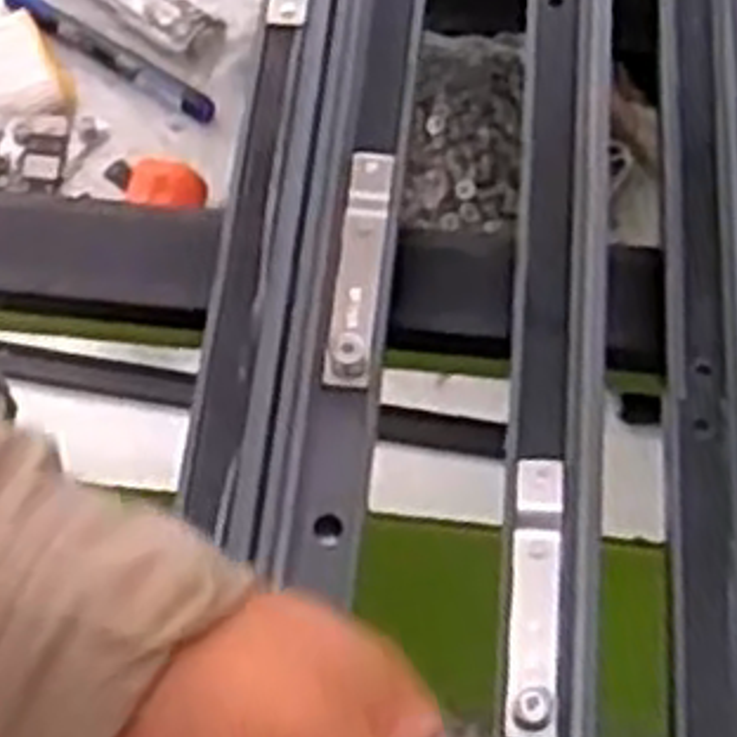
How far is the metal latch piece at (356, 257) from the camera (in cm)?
52.9
